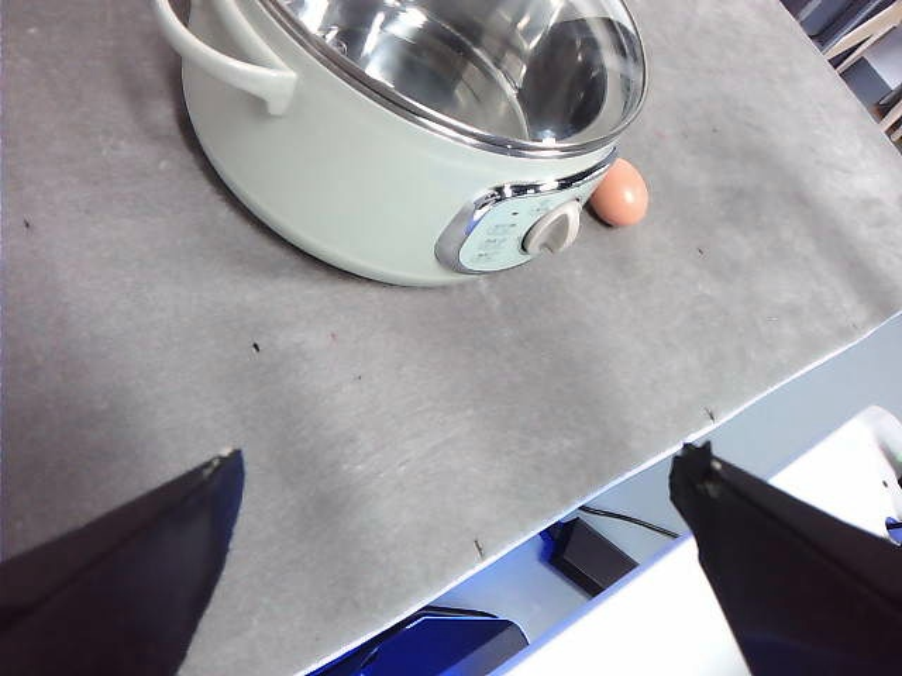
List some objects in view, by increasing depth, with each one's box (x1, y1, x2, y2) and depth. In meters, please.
white plastic object: [154, 0, 297, 115], 0.268 m
white plastic object: [183, 0, 613, 286], 0.304 m
white plastic object: [523, 200, 582, 255], 0.350 m
brown egg: [591, 159, 648, 227], 0.500 m

